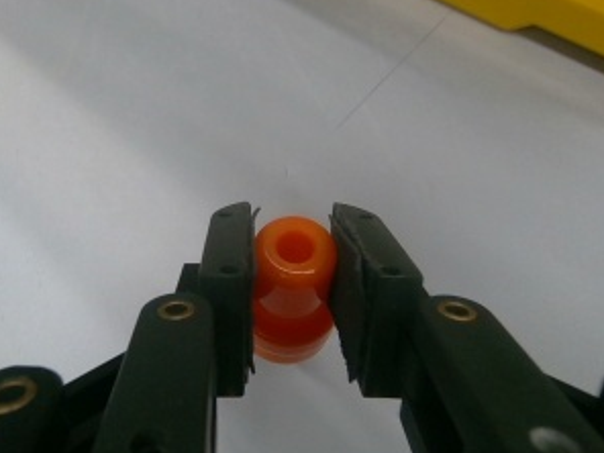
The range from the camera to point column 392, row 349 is 3.2 inches.
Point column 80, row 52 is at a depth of 7.4 inches.
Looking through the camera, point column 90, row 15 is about 7.8 inches away.
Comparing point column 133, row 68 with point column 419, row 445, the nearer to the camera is point column 419, row 445.
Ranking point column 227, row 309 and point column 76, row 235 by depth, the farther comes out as point column 76, row 235.
